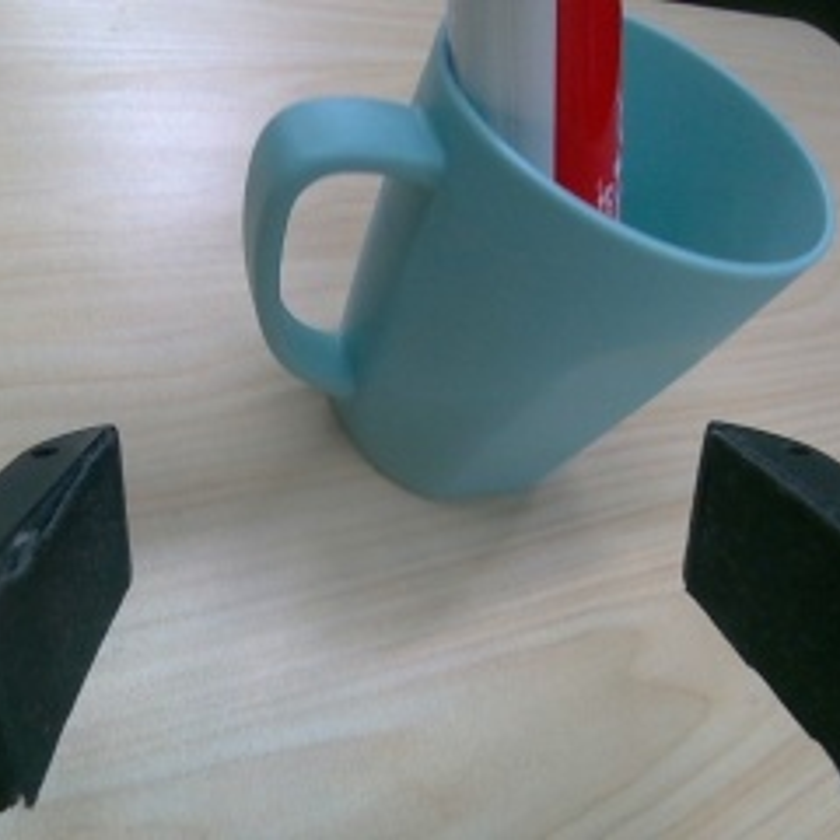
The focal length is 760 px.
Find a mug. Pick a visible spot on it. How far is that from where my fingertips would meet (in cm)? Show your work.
Where the fingertips would meet: at (401, 470), depth ~ 11.4 cm
Mug: at (540, 306), depth ~ 14.0 cm
Forward = object depth - fingertip depth = 14.0 - 11.4 = 2.6 cm
Right of the fingertips ~ 2.8 cm
Down from the fingertips ~ -2.8 cm
Straight-line distance = sqrt(forward**2 + right**2 + down**2) = sqrt(2.6**2 + 2.8**2 + (-2.8)**2) = 4.7 cm
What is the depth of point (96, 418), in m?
0.188
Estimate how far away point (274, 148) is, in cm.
13.7
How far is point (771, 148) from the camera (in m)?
0.167
